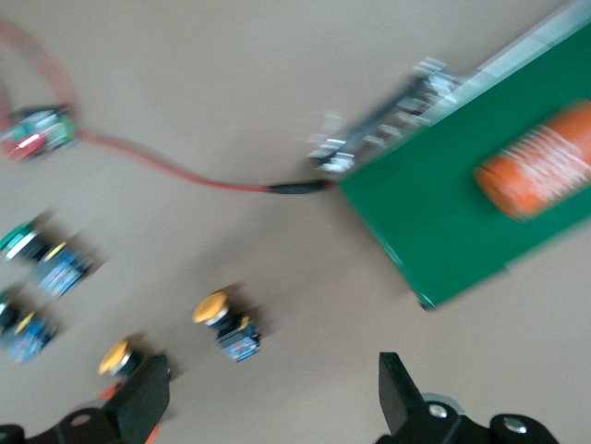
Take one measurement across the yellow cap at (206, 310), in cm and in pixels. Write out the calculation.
Real span ~ 4.2 cm
Endpoints: (196, 322), (223, 292)
Span in pixels = sqrt((223 - 196)**2 + (322 - 292)**2) = 40 px
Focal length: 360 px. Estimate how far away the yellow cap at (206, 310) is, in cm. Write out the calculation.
Distance = focal length * real span / span in pixels = 360 * 4.2 / 40 = 37.8 cm
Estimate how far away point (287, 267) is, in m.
0.39
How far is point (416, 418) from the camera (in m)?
0.10
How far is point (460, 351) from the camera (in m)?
0.43
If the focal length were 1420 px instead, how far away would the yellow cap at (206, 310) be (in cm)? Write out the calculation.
Distance = focal length * real span / span in pixels = 1420 * 4.2 / 40 = 149.1 cm
